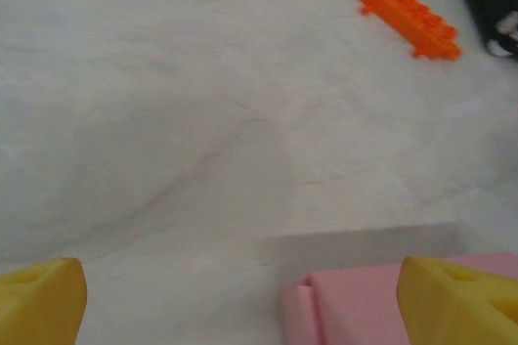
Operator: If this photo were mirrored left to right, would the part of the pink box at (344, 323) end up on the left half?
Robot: yes
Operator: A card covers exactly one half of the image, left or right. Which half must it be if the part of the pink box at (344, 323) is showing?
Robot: left
